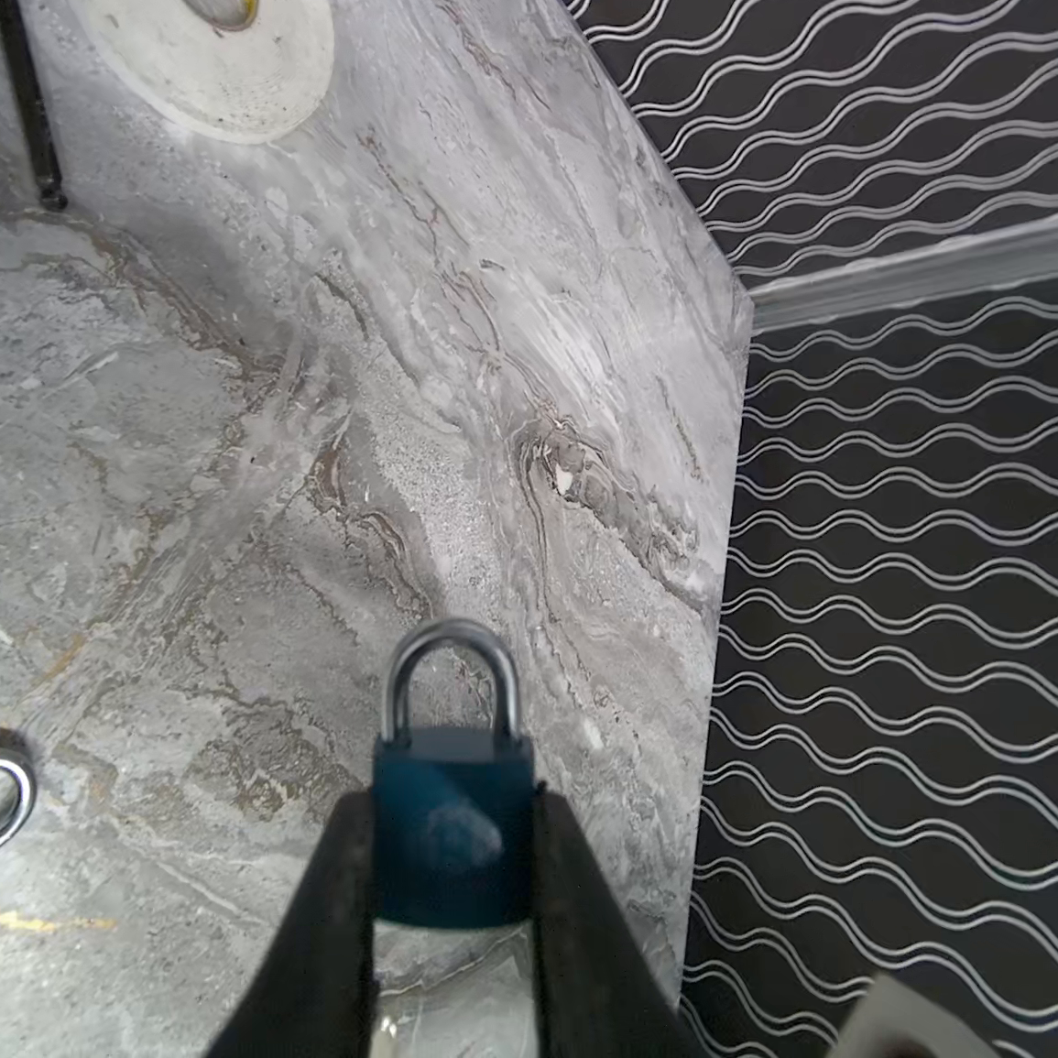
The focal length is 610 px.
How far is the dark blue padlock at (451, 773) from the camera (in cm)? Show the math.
Real size ≈ 2.3 cm
Endpoints: (373, 773), (533, 773)
Size in pixels = 533 - 373 = 160 px
Distance from the camera = focal length × real size / size in pixels = 610 × 2.3 / 160 = 8.8 cm
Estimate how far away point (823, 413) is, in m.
0.67
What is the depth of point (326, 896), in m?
0.07
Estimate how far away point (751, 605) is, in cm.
65.7
